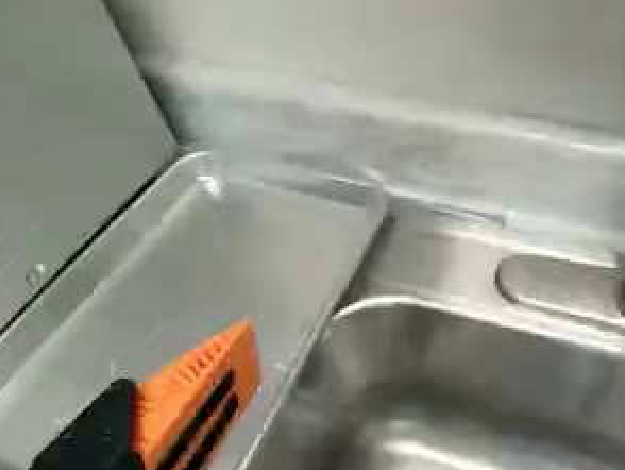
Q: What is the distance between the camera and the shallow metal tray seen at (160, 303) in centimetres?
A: 47.5
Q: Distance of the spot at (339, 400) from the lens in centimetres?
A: 45.1
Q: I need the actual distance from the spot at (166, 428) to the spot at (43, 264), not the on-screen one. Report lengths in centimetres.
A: 37.1
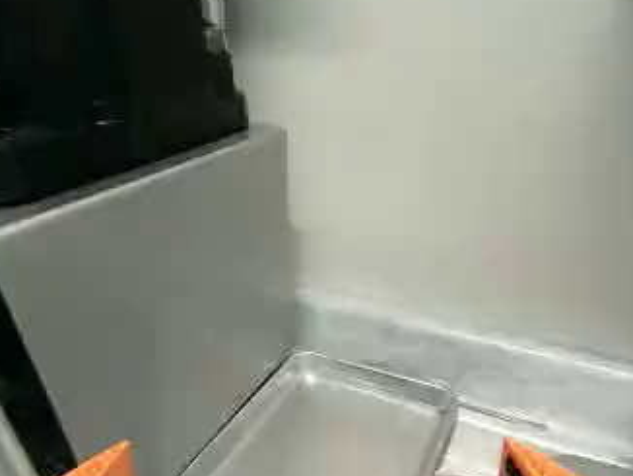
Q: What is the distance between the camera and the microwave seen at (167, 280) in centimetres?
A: 38.2
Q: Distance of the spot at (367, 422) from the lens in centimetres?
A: 52.8
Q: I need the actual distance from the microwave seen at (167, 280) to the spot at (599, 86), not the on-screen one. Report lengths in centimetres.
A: 41.3
